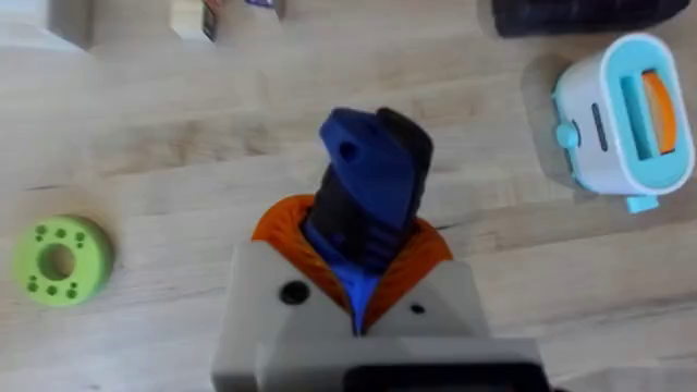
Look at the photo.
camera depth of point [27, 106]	0.409 metres
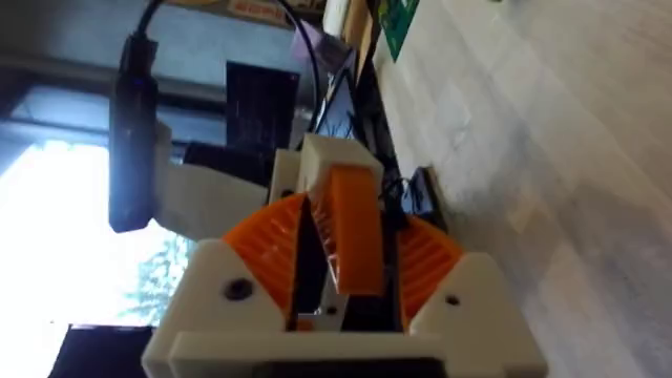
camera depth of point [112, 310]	4.047 metres
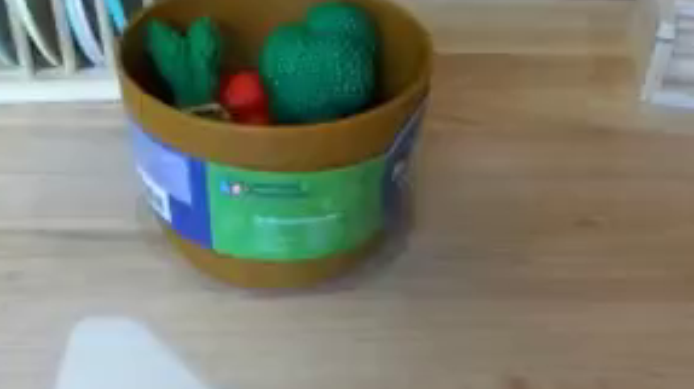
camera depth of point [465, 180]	0.479 metres
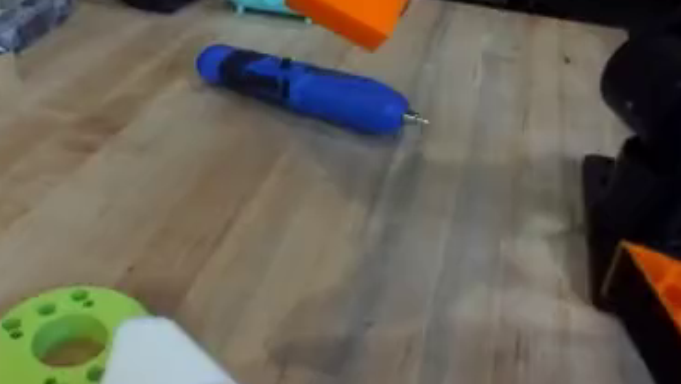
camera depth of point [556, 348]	0.403 metres
